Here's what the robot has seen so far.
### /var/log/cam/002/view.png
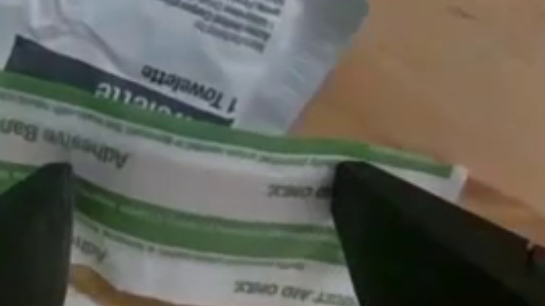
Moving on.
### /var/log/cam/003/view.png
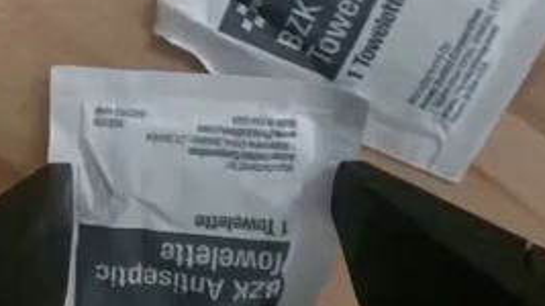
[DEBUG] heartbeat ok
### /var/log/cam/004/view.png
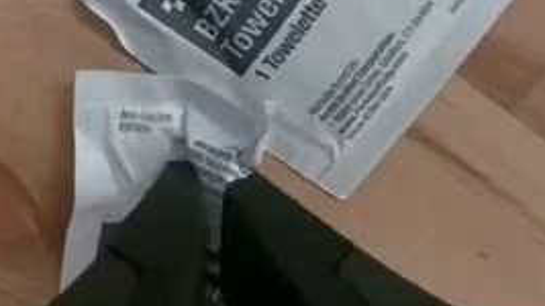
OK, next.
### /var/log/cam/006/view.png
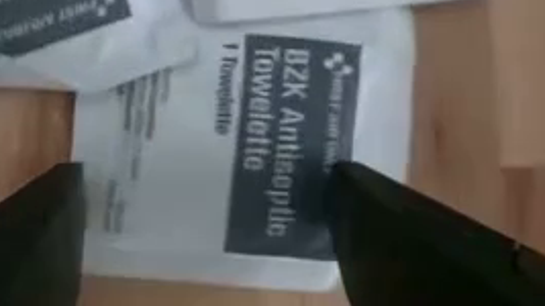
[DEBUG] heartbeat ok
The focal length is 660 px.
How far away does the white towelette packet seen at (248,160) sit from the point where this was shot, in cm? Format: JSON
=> {"value_cm": 11.5}
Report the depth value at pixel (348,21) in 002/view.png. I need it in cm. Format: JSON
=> {"value_cm": 10.2}
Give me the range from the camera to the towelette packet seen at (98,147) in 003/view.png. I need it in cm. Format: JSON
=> {"value_cm": 10.8}
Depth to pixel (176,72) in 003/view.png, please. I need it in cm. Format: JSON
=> {"value_cm": 10.6}
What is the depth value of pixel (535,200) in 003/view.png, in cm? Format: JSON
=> {"value_cm": 11.9}
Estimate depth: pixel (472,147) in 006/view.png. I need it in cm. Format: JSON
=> {"value_cm": 12.5}
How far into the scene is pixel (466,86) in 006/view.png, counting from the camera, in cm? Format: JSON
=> {"value_cm": 12.4}
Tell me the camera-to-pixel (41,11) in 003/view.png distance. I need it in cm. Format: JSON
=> {"value_cm": 10.2}
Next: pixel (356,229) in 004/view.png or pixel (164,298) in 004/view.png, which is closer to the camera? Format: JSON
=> {"value": "pixel (164,298) in 004/view.png"}
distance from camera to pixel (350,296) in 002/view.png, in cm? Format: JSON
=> {"value_cm": 12.5}
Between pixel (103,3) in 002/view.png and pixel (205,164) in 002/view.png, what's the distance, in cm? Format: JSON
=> {"value_cm": 3.1}
